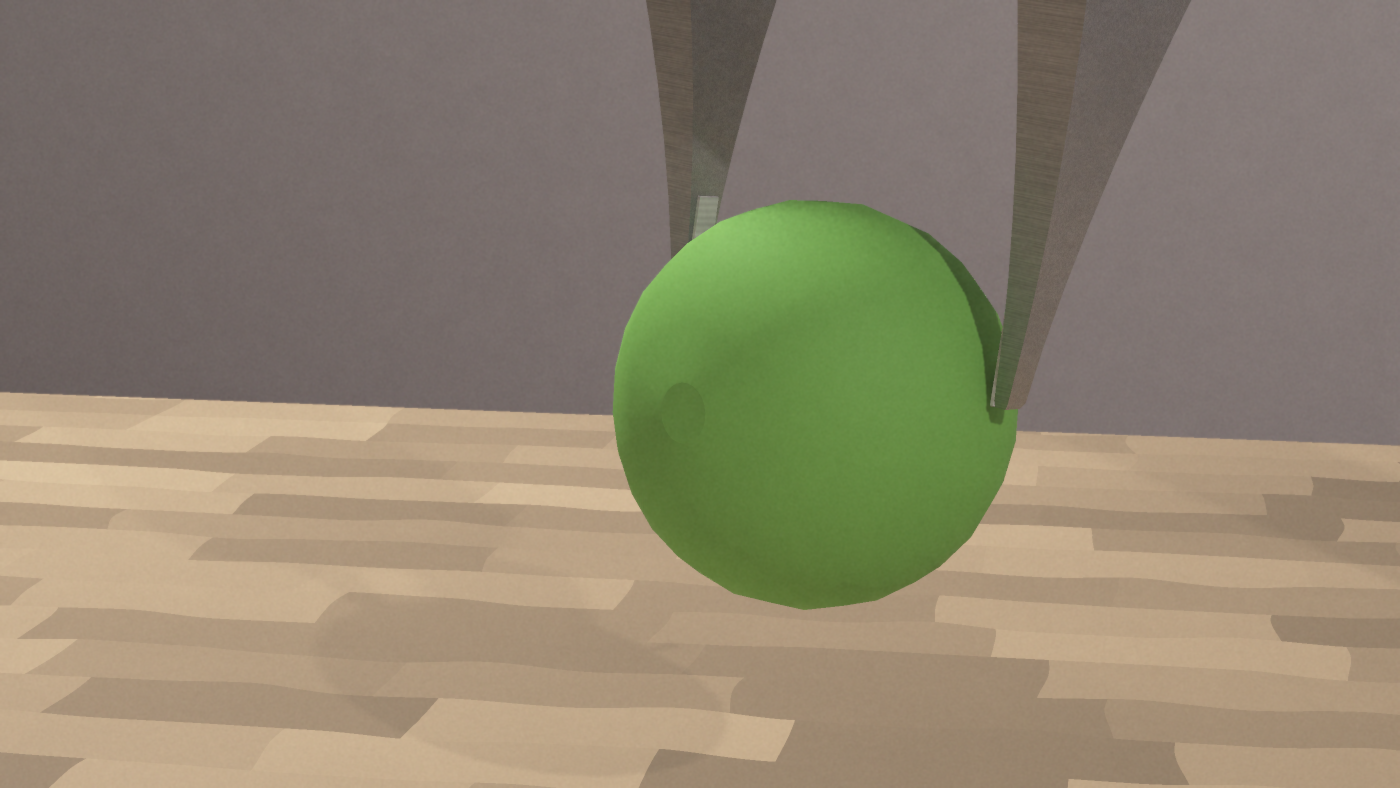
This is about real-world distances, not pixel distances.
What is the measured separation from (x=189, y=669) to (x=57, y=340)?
333.3 centimetres

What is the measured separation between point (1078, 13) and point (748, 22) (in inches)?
3.71

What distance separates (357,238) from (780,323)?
3.146 metres

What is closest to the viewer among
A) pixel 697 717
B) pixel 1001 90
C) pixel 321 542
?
pixel 697 717

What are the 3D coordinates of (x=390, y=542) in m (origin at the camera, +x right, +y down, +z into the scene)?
(-0.090, 0.043, 0.709)

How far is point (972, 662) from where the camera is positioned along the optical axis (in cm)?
59.9

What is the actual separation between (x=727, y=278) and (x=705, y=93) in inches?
2.26

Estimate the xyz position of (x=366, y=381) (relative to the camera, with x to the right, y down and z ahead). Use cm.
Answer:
(-48.9, -1.8, 356.1)

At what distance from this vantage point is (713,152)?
1.580ft

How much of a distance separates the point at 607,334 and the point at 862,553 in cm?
294.3

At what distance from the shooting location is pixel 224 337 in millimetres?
3660

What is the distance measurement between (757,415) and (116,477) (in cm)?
41.5

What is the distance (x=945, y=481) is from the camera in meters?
0.431

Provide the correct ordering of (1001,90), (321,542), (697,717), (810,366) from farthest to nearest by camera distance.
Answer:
(1001,90)
(321,542)
(697,717)
(810,366)

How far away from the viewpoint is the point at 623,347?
0.452 m

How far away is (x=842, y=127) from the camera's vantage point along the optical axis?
315.9 centimetres

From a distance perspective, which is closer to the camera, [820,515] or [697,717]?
[820,515]

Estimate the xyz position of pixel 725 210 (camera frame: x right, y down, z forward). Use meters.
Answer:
(0.034, -0.246, 3.254)

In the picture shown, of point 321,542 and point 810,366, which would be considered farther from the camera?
point 321,542

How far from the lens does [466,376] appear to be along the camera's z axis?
3.483 m

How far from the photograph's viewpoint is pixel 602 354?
132.98 inches

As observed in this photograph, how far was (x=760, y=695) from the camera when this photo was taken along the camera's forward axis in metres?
0.575
